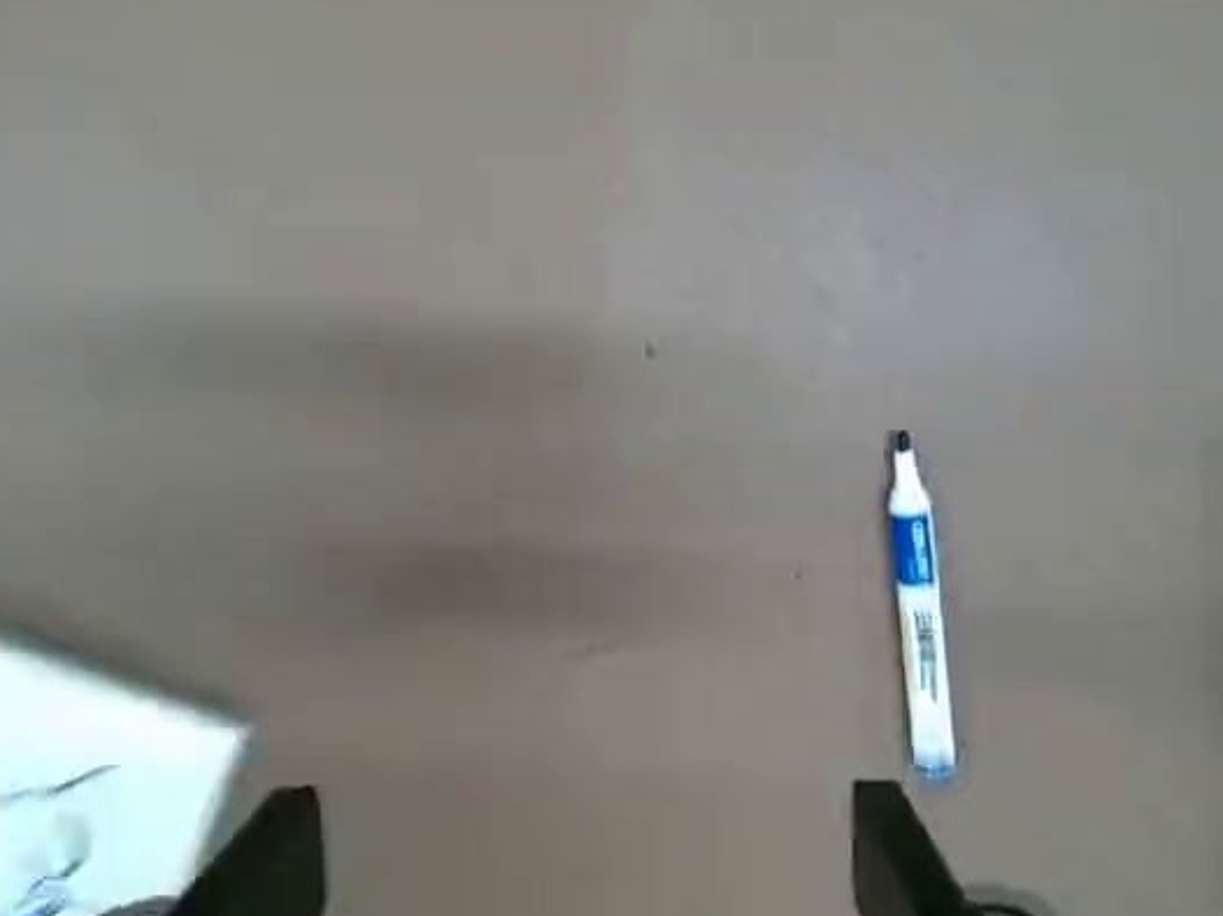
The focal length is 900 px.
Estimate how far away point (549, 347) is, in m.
0.336
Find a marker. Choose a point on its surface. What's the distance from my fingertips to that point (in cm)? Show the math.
Where the fingertips would meet: at (595, 786), depth ≈ 15.6 cm
Marker: at (912, 526), depth ≈ 33.8 cm
Forward = object depth - fingertip depth = 33.8 - 15.6 = 18.2 cm
Right of the fingertips ≈ 10.9 cm
Down from the fingertips ≈ -3.4 cm
Distance = √(forward² + right² + down²) = √(18.2² + 10.9² + (-3.4)²) = 21.5 cm
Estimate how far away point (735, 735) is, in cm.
36.0
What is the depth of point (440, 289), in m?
0.333
